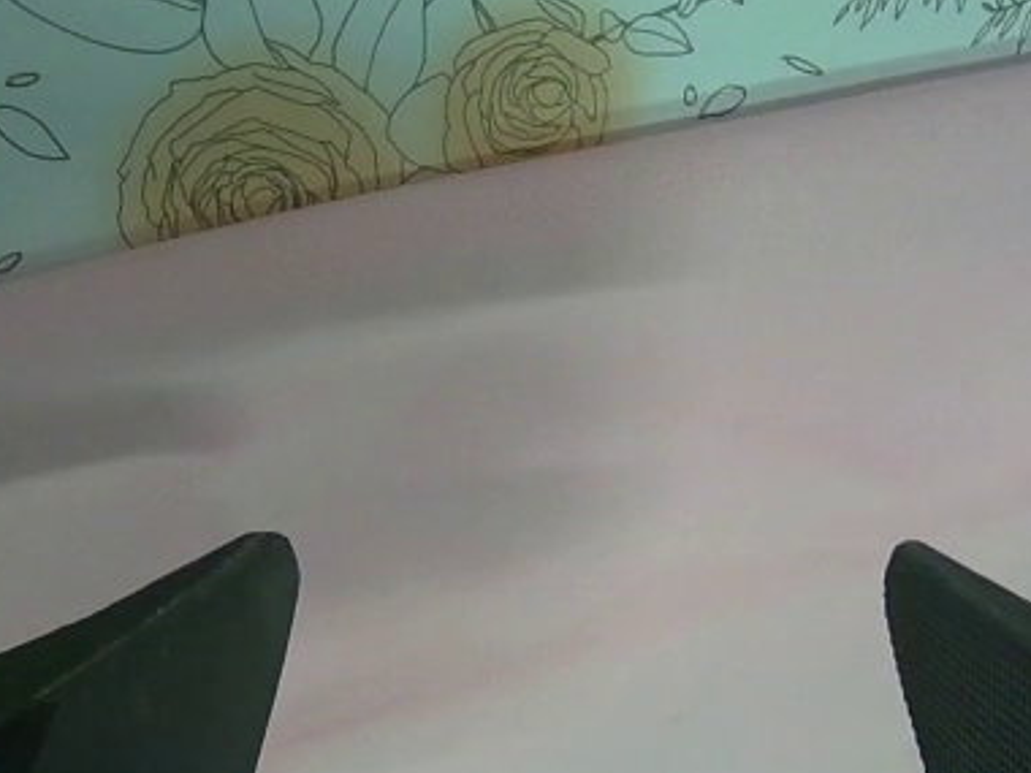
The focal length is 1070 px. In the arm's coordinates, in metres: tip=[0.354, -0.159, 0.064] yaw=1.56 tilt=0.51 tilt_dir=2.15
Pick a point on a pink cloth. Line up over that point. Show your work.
Pink cloth: pixel (598, 424)
Spot straight below the gripper: (470, 398)
Offset right in the picture ≈ 0.024 m
Offset up in the picture ≈ -0.013 m
Picture right, in the arm's axes = (cos(yaw), sin(yaw)) = (cos(1.56), sin(1.56)) = (0.011, 1.000)
Picture up, in the arm's axes = (-sin(yaw), cos(yaw)) = (-1.000, 0.011)
Move = offset right × picture right + offset up × picture up = 0.024 × (0.011, 1.000) + (-0.013) × (-1.000, 0.011) = (0.013, 0.024) m
New position = tip + move = (0.354, -0.159) + (0.013, 0.024) = (0.367, -0.135) m
Length of the move = √(0.013² + 0.024²) = 0.027 m
Lined up already (within 0.02 m)? 0.027 ≥ 0.02, so no
